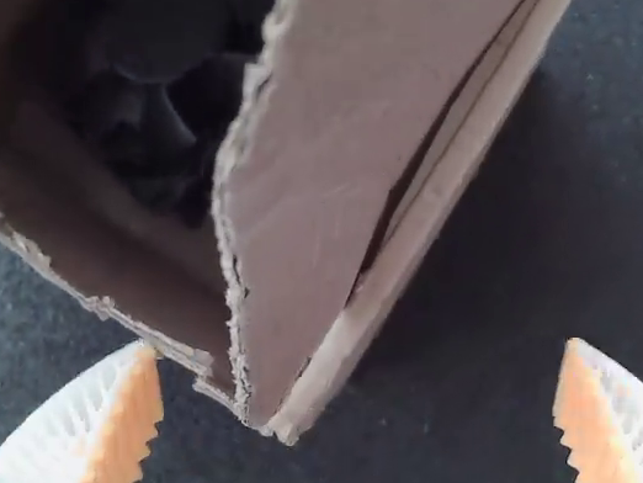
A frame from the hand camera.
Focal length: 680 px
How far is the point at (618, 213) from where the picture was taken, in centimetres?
20.7
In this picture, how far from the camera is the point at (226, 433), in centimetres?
22.1
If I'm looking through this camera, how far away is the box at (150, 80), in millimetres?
206
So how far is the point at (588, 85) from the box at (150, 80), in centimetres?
14.6
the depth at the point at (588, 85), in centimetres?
21.1
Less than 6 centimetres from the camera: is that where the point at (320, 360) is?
no
